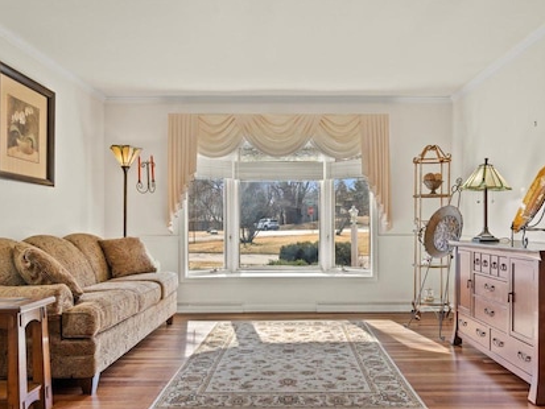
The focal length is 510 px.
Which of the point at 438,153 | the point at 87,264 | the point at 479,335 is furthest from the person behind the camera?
the point at 438,153

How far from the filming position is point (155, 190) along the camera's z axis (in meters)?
5.98

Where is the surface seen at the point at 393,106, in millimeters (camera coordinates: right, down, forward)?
(1417, -1141, 5936)

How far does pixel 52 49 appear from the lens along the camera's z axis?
4.49 m

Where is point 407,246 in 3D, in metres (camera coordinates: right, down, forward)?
(1.58, 0.49, 5.88)

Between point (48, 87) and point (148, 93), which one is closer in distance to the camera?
point (48, 87)

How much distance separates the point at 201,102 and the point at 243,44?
1.83 metres

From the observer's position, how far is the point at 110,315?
135 inches

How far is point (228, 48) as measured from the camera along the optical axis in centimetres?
435

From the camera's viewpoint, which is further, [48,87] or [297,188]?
[297,188]

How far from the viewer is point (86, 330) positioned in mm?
3176

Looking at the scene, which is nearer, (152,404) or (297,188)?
(152,404)

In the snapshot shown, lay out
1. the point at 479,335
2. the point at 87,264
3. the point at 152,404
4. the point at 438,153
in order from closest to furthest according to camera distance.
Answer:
1. the point at 152,404
2. the point at 479,335
3. the point at 87,264
4. the point at 438,153

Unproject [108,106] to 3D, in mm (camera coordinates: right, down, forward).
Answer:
(-1895, -1134, 6067)

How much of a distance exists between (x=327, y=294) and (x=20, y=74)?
3.77m

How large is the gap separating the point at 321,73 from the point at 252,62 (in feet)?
2.36

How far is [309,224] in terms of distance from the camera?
20.3 ft

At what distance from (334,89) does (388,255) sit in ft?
6.55

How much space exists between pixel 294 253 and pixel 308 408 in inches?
134

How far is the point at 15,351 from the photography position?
260cm

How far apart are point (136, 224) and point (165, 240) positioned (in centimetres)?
39

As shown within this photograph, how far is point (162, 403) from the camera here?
297 centimetres

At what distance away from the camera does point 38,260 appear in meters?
3.36
